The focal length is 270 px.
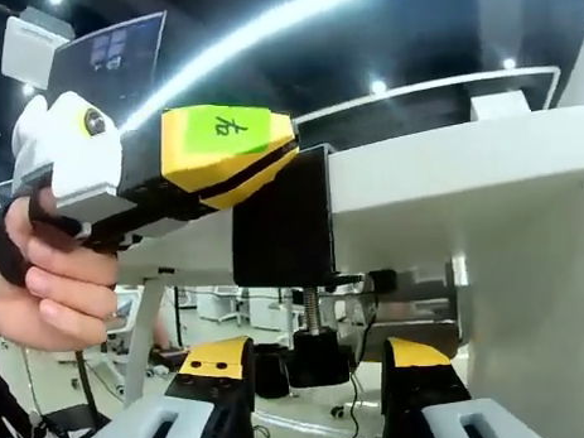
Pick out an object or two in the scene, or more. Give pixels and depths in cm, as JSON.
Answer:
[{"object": "black clamp", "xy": [281, 217], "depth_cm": 10.8}, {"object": "screw knob", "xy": [318, 356], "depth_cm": 9.7}]

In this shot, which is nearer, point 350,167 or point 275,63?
point 350,167

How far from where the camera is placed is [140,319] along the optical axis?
605 mm

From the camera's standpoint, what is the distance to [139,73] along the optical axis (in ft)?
2.362

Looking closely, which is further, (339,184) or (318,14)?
(318,14)

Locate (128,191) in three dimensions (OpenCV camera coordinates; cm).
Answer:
(-6.0, -0.9, 8.3)

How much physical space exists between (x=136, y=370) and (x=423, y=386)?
0.791 m

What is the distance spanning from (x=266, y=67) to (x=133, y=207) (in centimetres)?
301.9

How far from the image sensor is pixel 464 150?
7.5 centimetres

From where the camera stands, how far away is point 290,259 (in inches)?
4.07

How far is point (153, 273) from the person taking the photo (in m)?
0.597

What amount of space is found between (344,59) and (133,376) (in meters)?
3.062

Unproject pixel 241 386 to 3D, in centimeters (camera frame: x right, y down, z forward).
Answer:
(-1.7, 5.3, 7.2)

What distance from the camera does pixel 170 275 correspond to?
1.961ft

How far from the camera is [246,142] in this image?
0.299ft

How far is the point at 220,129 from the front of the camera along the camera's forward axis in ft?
0.290

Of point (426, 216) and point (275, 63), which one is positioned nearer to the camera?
point (426, 216)

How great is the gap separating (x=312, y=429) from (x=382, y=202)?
1.200 meters
